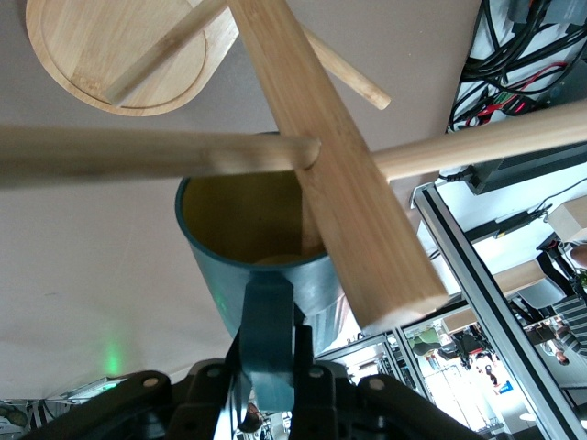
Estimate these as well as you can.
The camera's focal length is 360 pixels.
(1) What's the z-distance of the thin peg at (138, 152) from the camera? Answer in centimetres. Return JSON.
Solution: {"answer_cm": 7.8}
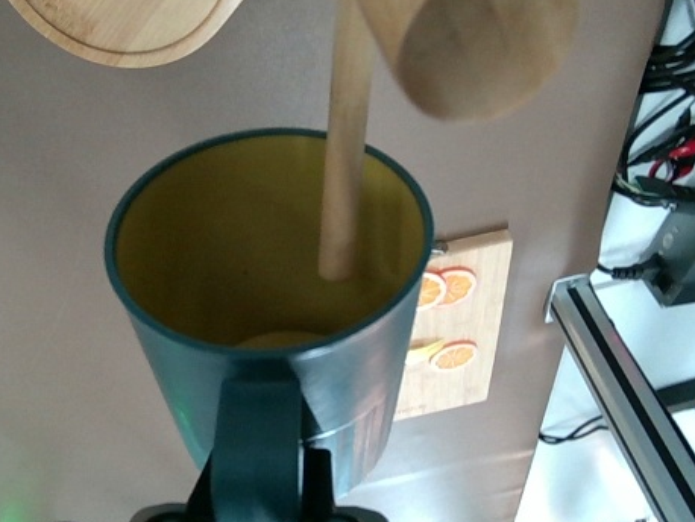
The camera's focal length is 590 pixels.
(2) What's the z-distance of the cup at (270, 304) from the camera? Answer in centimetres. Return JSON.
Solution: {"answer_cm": 19.9}
